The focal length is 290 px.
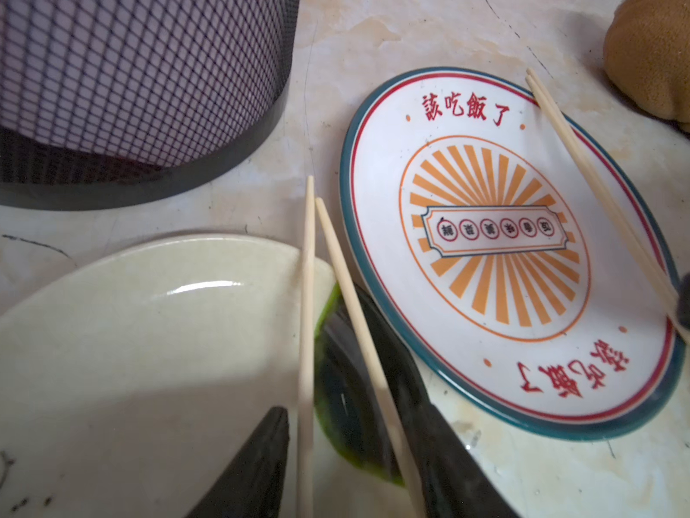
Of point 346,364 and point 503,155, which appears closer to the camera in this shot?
point 346,364

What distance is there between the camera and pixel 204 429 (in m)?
0.101

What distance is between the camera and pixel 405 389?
11.0cm

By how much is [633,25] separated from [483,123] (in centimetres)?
20.0

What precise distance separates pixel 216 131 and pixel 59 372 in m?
0.098

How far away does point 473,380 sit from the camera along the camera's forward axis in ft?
0.372

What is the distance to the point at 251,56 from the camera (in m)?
0.116

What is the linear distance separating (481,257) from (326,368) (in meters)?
0.101

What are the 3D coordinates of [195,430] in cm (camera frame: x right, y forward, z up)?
(-5.1, 10.1, -5.5)

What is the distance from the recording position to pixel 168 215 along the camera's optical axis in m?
0.131

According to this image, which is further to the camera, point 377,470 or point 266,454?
point 377,470

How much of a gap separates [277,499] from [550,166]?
23.3cm

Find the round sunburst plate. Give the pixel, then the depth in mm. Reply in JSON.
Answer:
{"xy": [379, 188], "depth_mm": 152}

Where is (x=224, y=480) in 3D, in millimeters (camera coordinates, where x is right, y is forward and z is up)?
(-27, 67, -47)

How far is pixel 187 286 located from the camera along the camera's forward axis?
0.367 ft

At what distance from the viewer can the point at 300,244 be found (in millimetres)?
141

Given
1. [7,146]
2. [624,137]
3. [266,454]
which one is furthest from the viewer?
[624,137]

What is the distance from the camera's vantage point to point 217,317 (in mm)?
114
